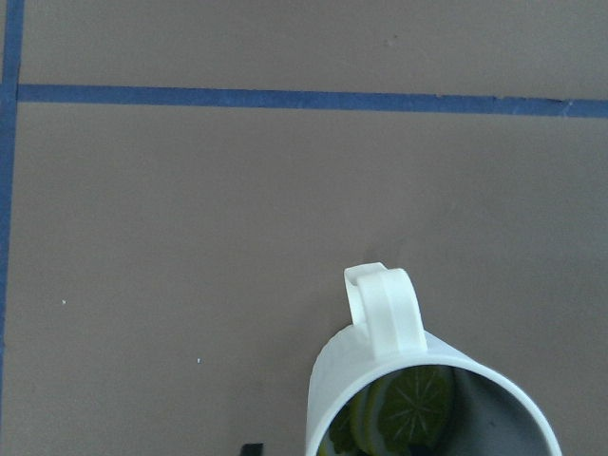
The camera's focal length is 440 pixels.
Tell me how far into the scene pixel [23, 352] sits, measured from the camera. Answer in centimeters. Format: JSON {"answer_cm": 23.7}
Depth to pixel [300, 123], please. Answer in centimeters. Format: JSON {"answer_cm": 23.9}
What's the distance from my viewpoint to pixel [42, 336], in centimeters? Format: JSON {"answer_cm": 23.7}
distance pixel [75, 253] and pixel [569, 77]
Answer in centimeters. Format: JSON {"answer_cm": 28.4}
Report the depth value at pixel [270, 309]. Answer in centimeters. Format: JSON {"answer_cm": 23.7}
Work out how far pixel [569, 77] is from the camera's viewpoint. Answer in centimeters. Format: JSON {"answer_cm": 23.9}
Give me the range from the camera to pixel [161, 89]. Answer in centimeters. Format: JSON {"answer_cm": 24.1}
